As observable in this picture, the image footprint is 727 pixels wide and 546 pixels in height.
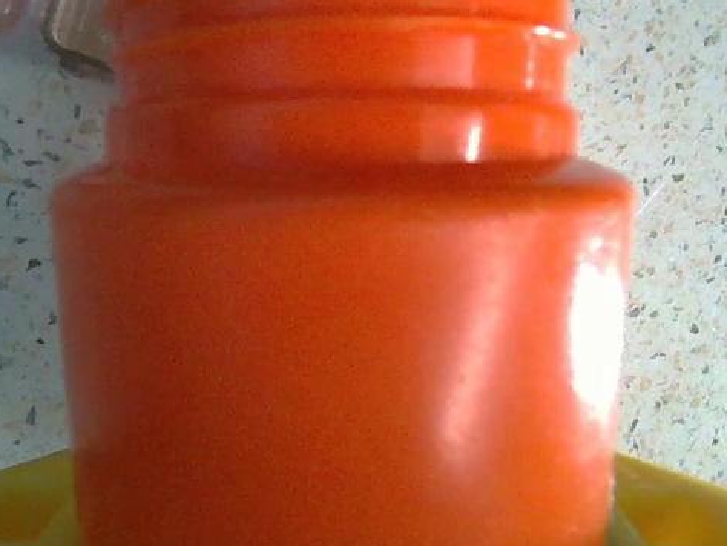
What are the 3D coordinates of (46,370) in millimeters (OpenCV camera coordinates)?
(-61, 19, 113)

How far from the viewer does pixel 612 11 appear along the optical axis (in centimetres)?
14.5

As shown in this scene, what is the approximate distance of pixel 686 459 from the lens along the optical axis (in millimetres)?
187

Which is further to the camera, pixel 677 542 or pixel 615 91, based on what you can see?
pixel 615 91

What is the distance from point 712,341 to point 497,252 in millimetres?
164

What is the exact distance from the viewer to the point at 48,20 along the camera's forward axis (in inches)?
3.99

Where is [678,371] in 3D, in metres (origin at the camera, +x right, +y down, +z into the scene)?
(0.091, 0.029, 0.178)

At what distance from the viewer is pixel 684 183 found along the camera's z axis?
0.165 meters

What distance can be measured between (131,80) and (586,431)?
0.052 m

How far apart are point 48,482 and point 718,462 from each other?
0.195 m

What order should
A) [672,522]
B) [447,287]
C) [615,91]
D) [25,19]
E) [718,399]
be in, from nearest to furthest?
1. [447,287]
2. [672,522]
3. [25,19]
4. [615,91]
5. [718,399]

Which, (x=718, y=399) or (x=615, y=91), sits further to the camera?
(x=718, y=399)

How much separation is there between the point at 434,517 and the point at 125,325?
0.097 feet

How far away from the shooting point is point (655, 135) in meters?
0.158

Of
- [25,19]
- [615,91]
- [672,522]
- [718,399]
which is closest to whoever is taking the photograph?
[672,522]

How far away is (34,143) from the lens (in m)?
0.105

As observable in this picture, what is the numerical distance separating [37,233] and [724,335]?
0.608ft

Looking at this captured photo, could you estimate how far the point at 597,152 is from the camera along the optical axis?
15.2cm

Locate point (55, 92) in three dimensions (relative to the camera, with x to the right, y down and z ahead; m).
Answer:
(-0.056, -0.033, 0.104)

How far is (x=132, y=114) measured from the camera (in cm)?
5.2

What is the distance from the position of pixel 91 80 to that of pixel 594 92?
0.380 feet

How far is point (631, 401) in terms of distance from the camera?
0.569 ft
